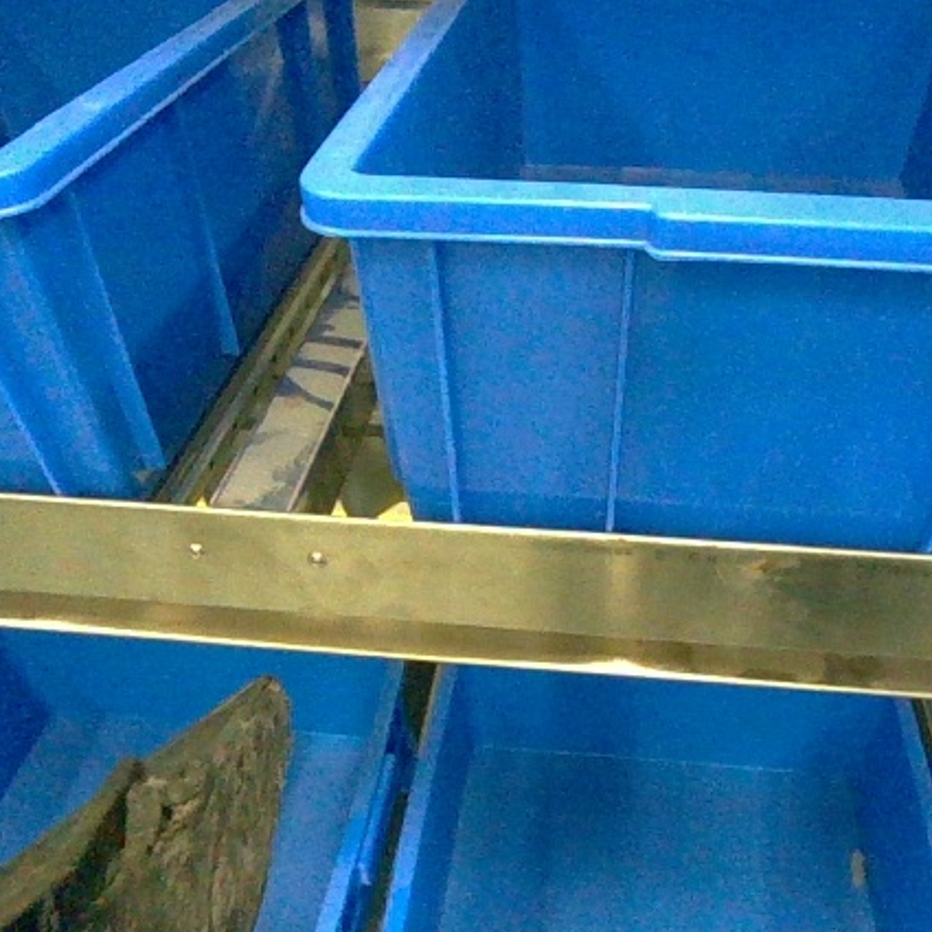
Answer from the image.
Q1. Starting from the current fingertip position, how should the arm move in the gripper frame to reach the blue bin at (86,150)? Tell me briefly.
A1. Should be 185 mm left, 27 mm up and 271 mm forward.

